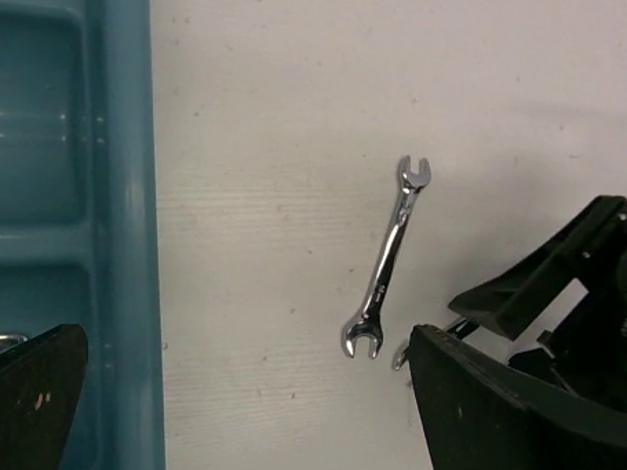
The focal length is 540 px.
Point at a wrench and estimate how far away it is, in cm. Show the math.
Position in the image: (363, 324)
Opposite edges: (362, 336), (411, 170)
Apparent size = sqrt((411 - 362)^2 + (336 - 170)^2) = 173 px
Actual size ≈ 12.2 cm
Depth = focal length * actual size / apparent size = 540 * 12.2 / 173 = 38.1 cm
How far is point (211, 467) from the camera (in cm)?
33.2
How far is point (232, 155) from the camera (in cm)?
33.9
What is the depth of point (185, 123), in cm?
32.9
